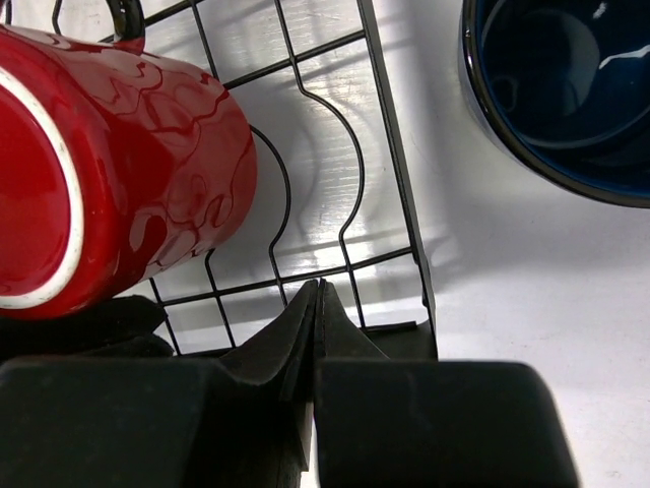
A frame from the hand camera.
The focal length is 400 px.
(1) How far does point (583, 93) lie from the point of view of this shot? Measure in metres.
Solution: Somewhere near 0.159 metres.
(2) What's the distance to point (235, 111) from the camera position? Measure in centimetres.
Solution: 17.5 centimetres from the camera.
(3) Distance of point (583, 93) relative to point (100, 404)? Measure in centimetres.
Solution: Straight line: 18.9 centimetres.
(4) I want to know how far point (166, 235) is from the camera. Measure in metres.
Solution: Its depth is about 0.125 metres.
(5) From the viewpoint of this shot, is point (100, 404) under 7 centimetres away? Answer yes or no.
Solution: yes
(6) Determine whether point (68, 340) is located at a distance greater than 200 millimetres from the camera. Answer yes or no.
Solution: no
